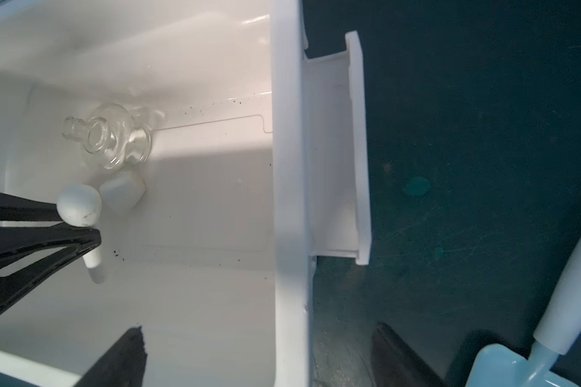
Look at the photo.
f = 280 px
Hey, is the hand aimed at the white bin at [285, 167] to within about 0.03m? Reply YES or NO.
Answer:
NO
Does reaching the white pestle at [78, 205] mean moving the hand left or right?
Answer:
left
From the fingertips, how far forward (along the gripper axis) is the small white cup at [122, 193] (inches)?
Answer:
8.9
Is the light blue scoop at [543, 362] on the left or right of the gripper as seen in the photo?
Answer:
right
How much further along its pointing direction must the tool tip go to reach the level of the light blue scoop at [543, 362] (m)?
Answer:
0.060
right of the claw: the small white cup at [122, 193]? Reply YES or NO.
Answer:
NO
